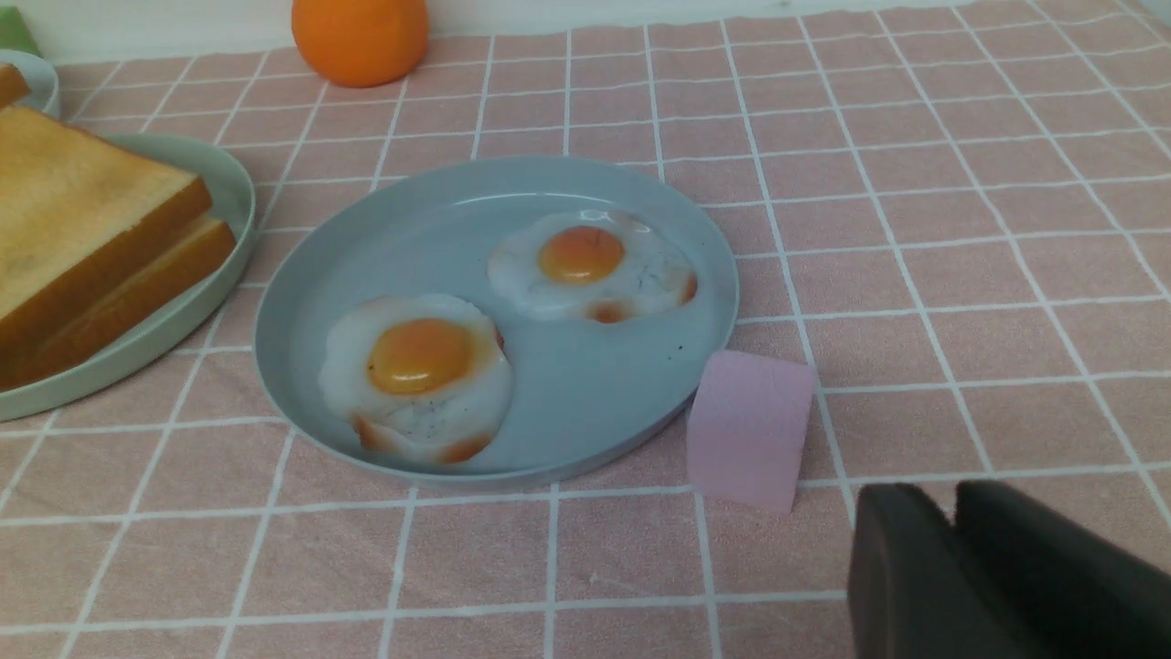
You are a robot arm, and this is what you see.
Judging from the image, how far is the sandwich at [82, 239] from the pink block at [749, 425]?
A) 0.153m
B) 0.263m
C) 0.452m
B
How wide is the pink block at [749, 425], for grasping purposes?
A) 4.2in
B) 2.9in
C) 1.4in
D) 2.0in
C
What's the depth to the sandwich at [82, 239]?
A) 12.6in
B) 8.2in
A
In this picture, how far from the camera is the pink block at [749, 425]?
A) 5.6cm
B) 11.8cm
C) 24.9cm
C
